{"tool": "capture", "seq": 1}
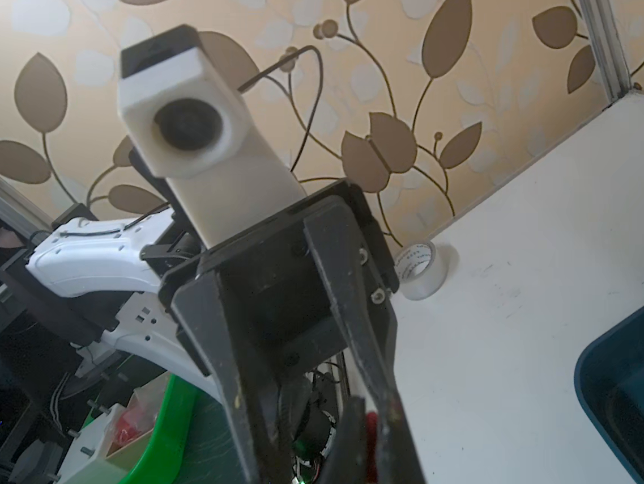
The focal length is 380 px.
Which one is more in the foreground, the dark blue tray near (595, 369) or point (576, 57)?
the dark blue tray near (595, 369)
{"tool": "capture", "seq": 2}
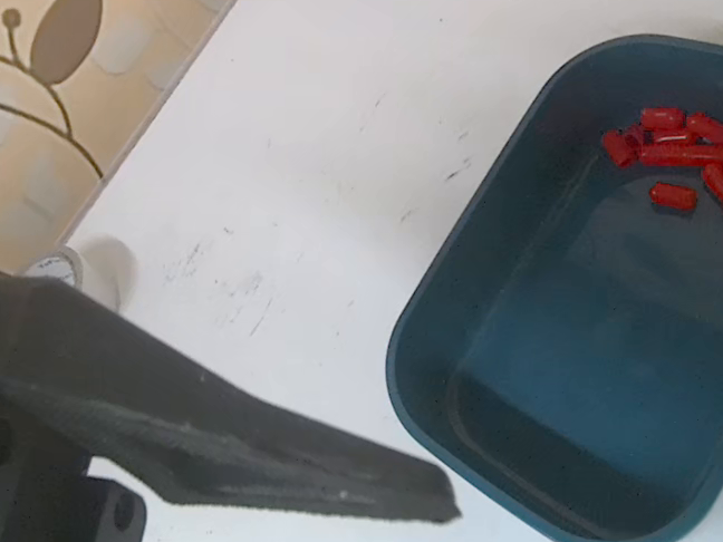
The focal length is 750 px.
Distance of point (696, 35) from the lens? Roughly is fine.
492 millimeters
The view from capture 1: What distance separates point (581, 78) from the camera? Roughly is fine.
683 millimeters
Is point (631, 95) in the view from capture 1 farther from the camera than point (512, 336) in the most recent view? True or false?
true
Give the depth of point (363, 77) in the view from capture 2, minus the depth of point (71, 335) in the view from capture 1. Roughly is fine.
153 millimeters
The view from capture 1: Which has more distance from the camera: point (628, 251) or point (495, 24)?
point (495, 24)
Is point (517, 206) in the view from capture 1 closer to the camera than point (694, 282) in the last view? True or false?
false
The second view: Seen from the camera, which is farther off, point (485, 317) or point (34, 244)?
point (34, 244)
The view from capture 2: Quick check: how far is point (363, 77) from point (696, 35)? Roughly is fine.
233 millimeters
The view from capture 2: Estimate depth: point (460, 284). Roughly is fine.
442 millimeters
